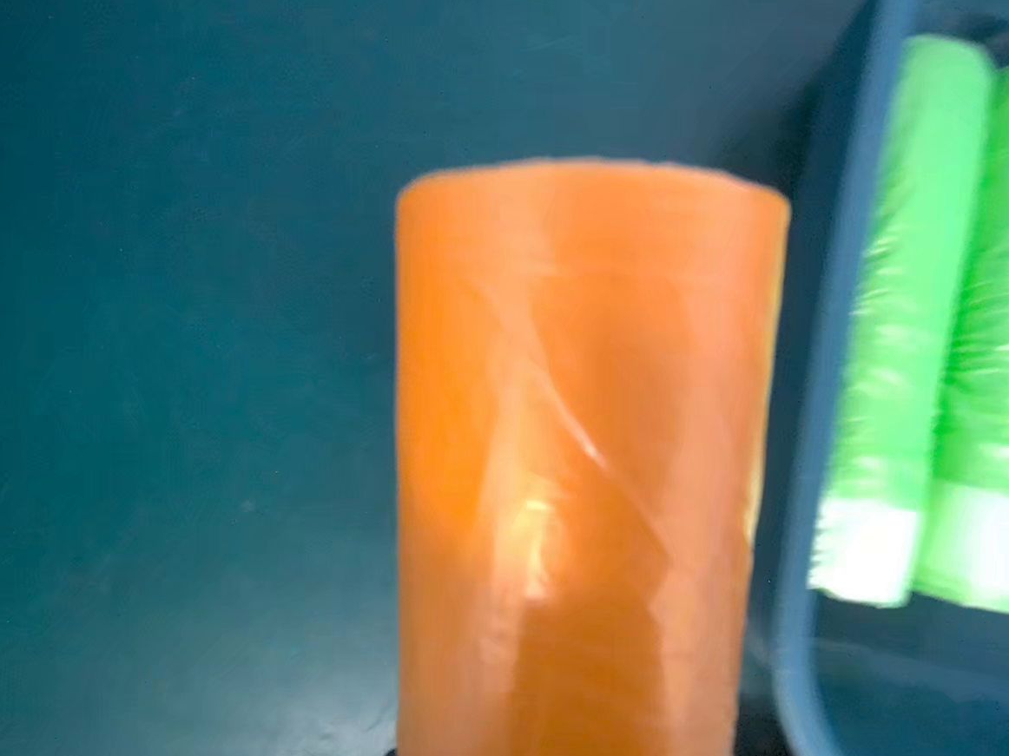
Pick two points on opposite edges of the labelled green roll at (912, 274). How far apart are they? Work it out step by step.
Real size ≈ 14.8 cm
Edges: (855, 601), (954, 40)
Apparent size = √((954 − 855)² + (601 − 40)²) = 570 px
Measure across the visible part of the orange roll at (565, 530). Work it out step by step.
Real size ≈ 4.0 cm
Edges: (399, 530), (753, 531)
Apparent size = √((753 − 399)² + (531 − 530)²) = 354 px
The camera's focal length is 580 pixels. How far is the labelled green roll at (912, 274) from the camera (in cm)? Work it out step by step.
Distance from the camera = focal length × real size ÷ apparent size = 580 × 14.8 ÷ 570 = 15.1 cm
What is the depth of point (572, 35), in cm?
19.8
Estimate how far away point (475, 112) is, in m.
0.197
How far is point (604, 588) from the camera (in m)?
0.058
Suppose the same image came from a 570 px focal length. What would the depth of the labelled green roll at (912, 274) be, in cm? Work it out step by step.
Distance from the camera = focal length × real size ÷ apparent size = 570 × 14.8 ÷ 570 = 14.8 cm
